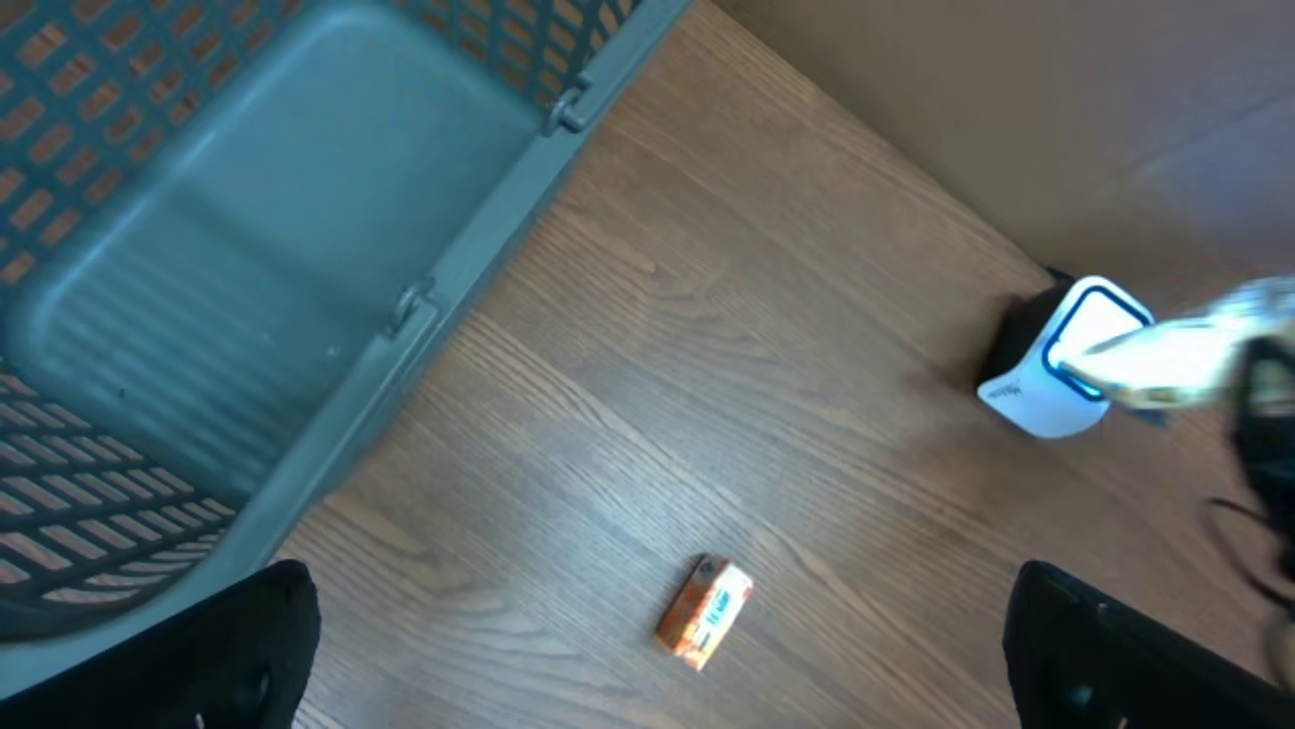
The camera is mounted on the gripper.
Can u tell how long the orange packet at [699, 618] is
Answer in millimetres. Roughly 73 mm at its longest.
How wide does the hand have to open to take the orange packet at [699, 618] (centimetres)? Probably around 4.5 cm.
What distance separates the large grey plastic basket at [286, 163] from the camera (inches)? It's roughly 19.2 in from the lens.
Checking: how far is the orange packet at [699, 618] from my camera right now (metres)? It's roughly 0.462 m from the lens.
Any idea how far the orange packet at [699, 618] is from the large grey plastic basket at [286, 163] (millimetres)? Around 452 mm.
